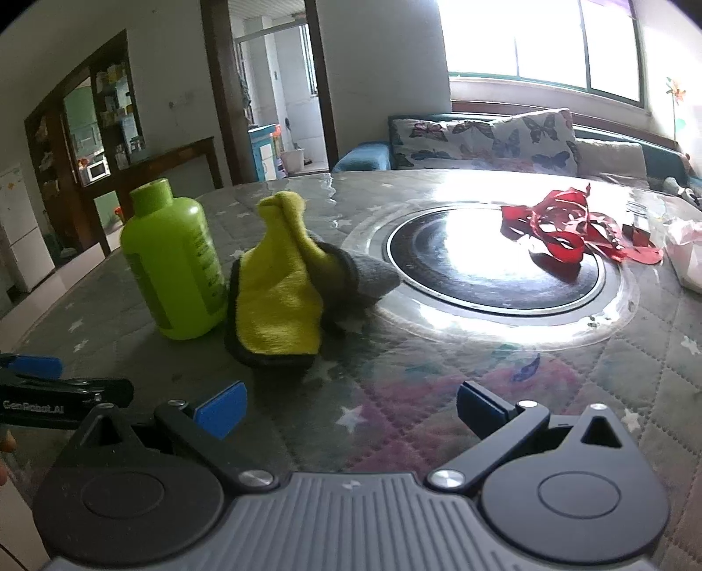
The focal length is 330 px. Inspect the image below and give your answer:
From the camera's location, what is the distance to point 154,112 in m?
1.874

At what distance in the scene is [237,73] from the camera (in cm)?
187.6

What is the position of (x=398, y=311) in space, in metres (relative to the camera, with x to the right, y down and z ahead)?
(0.032, 0.003, 0.226)

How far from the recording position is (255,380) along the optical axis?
0.186 metres

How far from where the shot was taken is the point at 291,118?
376.2 cm

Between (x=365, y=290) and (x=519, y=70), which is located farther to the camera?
(x=519, y=70)

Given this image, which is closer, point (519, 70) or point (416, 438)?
point (416, 438)

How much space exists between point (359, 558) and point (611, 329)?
0.748 ft

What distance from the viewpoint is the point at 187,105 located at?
1.840 meters

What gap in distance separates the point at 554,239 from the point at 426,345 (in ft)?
0.684

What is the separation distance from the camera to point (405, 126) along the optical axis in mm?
1596

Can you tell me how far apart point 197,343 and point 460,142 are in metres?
1.729

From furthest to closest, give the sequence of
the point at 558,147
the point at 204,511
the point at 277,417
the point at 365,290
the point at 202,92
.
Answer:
1. the point at 202,92
2. the point at 558,147
3. the point at 365,290
4. the point at 277,417
5. the point at 204,511

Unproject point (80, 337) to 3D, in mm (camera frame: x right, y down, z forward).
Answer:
(-280, 32, 248)

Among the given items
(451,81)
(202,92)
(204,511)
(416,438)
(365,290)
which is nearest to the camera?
(204,511)

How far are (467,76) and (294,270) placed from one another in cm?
273.0

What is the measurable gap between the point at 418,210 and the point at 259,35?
13.095 ft

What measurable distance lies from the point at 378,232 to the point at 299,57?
4.326 metres

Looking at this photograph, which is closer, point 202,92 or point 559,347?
point 559,347

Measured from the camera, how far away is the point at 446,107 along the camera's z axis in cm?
164.7

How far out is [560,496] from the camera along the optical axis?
0.042m

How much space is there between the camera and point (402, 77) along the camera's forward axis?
159.2 centimetres

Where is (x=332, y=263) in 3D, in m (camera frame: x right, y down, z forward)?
(-0.013, -0.026, 0.200)
